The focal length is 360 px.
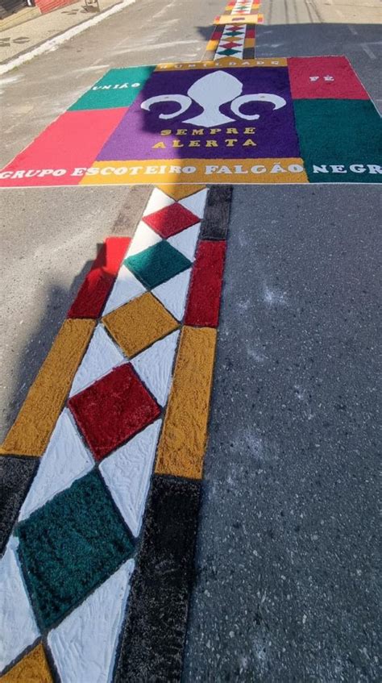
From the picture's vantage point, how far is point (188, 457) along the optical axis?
6.24ft

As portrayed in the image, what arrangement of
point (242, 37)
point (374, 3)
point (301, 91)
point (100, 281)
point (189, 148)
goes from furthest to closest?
1. point (374, 3)
2. point (242, 37)
3. point (301, 91)
4. point (189, 148)
5. point (100, 281)

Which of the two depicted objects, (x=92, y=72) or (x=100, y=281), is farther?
(x=92, y=72)

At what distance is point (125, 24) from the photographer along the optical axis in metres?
10.6

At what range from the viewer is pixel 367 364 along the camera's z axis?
88.0 inches

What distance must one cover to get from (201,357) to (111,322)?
718mm

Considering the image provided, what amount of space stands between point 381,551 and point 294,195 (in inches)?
124

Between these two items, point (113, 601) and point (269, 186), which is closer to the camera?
point (113, 601)

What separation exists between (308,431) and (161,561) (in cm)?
97

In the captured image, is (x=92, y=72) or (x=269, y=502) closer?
(x=269, y=502)

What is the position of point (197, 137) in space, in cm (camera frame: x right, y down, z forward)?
(9, -264, 470)

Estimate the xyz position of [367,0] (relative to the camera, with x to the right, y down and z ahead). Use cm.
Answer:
(538, -1041, 1108)

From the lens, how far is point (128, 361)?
234 cm

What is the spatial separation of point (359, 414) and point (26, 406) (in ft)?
6.34

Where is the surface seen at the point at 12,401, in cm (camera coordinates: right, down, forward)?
(-109, 36, 221)

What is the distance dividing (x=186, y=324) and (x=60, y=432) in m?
1.06

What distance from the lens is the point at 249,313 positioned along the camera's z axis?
8.44 ft

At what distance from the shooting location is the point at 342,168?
3.94 m

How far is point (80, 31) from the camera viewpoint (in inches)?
392

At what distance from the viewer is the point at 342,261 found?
291 cm

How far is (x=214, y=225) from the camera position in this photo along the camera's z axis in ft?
11.0

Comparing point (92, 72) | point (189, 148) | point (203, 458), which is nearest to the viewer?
point (203, 458)

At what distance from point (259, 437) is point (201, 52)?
885 centimetres
